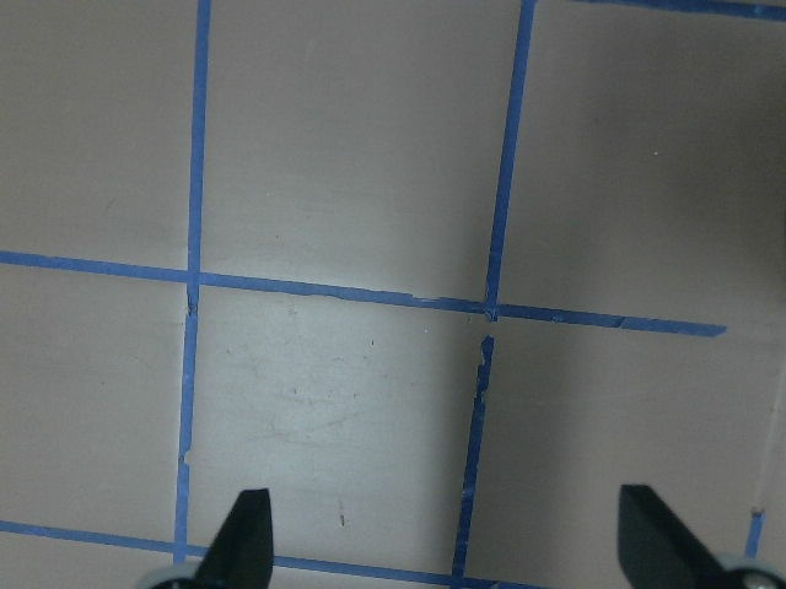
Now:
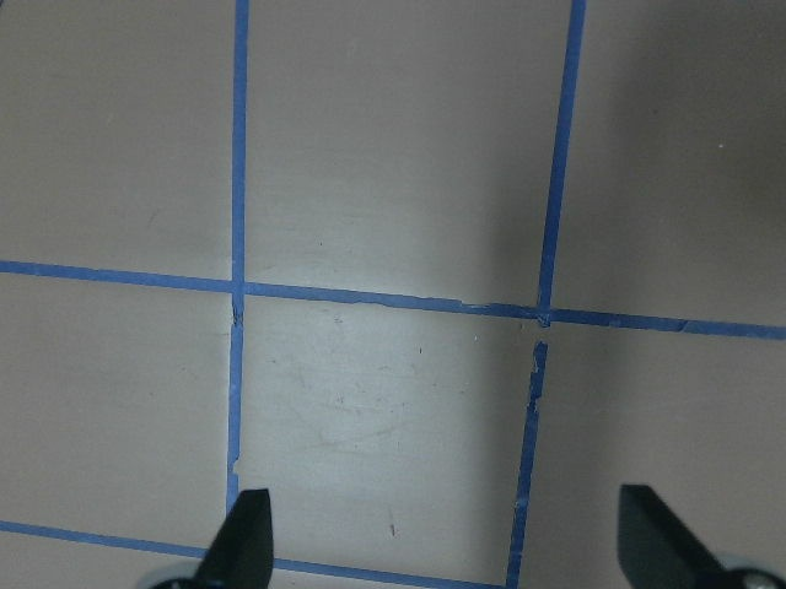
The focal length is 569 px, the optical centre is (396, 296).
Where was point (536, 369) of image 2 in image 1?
[482, 362]
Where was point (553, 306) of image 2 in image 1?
[499, 301]
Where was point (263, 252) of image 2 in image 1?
[219, 243]
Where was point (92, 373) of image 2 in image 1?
[43, 361]
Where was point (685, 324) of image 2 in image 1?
[623, 320]
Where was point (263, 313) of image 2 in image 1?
[217, 303]
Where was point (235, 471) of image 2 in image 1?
[186, 462]
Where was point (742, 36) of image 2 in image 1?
[676, 51]
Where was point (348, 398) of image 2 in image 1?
[300, 388]
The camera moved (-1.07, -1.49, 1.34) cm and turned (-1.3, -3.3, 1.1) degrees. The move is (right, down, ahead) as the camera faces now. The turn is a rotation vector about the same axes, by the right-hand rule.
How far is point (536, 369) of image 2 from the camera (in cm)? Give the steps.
In image 1: (482, 362)
Lens distortion: small
Corrected for the turn = (482, 362) rotated by (1.3, 3.3, -1.1) degrees = (517, 348)
Parallax in y = 348 - 369 = -21 px
Pixels from centre = 348 - 296 = 52 px
Depth = (focal length × move down - pixels from centre × move ahead) / parallax = (569 × (-1.49) - 52 × 1.34) / (-21) = (-847.81 - 69.68) / (-21) = -917.49 / (-21) = 43.7 cm
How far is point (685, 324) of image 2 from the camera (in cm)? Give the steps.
In image 1: (623, 320)
Lens distortion: small
Corrected for the turn = (623, 320) rotated by (1.3, 3.3, -1.1) degrees = (662, 303)
Parallax in x = 662 - 685 = -23 px
Pixels from centre = 662 - 396 = 266 px
Depth = (focal length × move right - pixels from centre × move ahead) / parallax = (569 × (-1.07) - 266 × 1.34) / (-23) = (-608.83 - 356.44) / (-23) = -965.27 / (-23) = 42.0 cm
